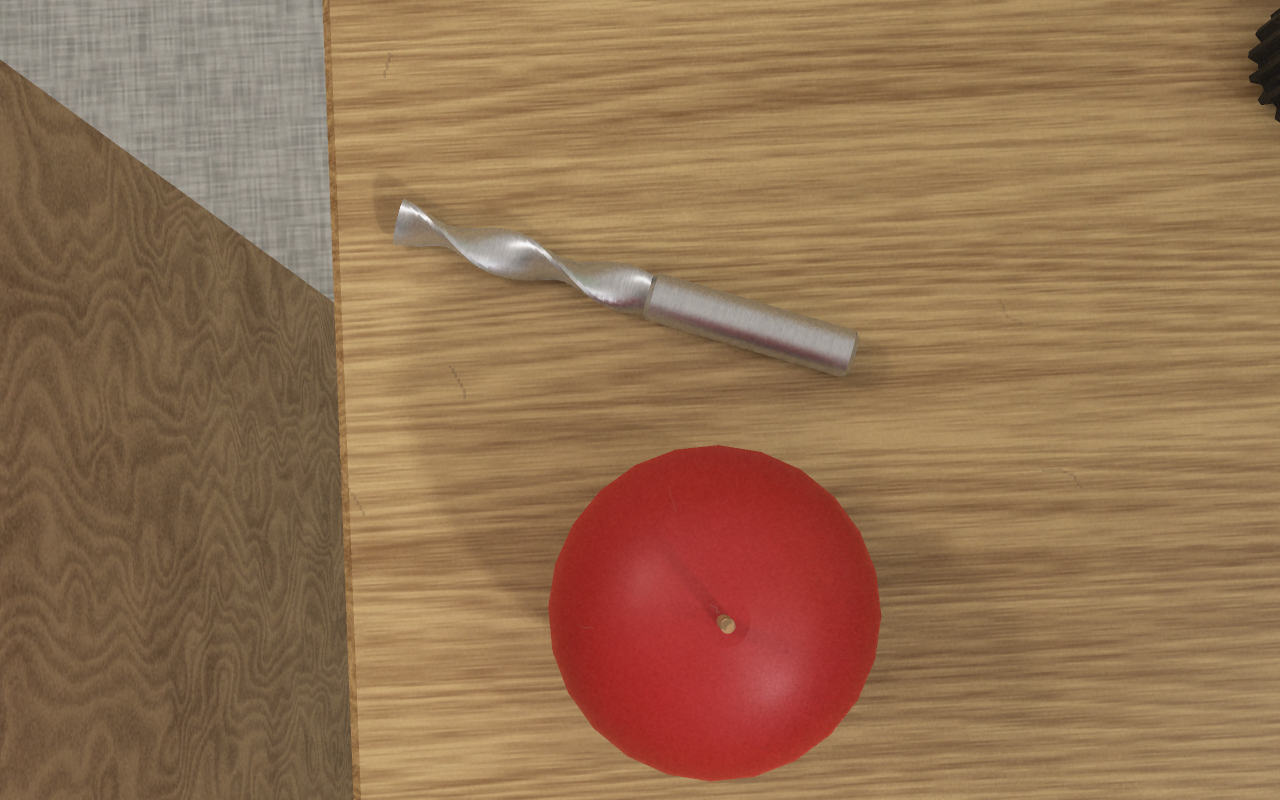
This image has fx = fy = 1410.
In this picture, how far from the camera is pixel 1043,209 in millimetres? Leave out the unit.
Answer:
309
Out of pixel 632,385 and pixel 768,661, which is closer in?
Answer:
pixel 768,661
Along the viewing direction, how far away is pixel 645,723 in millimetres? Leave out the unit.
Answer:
250
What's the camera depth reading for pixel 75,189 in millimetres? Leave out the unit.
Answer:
634
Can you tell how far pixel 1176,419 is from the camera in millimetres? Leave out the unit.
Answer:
306
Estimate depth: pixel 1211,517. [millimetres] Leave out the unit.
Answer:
304
